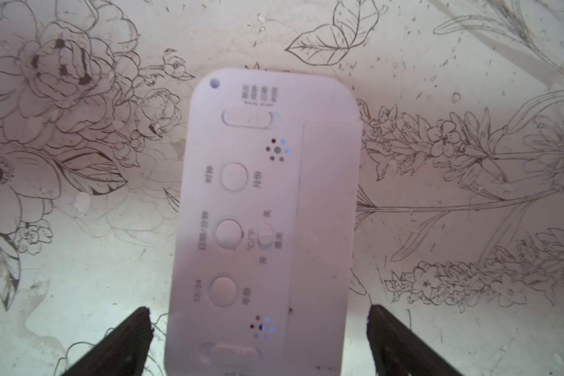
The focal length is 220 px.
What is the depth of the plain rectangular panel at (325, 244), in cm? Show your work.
Physical size ≈ 2.4 cm
Edges: (295, 241), (351, 247)
Apparent size = √((351 - 295)² + (247 - 241)²) = 56 px
Distance = focal length × physical size / apparent size = 220 × 2.4 / 56 = 9.4 cm
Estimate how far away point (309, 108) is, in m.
0.098
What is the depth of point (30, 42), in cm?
14.8
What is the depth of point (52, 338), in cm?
14.0
